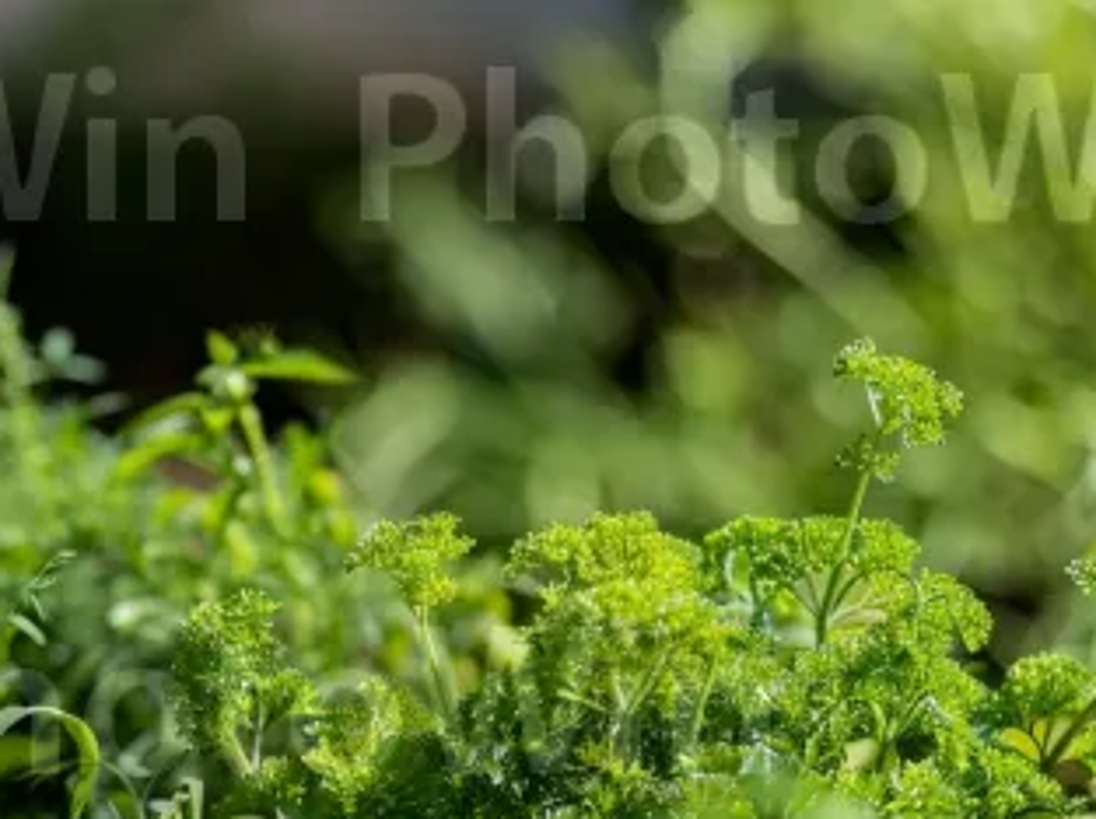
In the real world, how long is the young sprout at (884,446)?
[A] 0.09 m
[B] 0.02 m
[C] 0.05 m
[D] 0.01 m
A
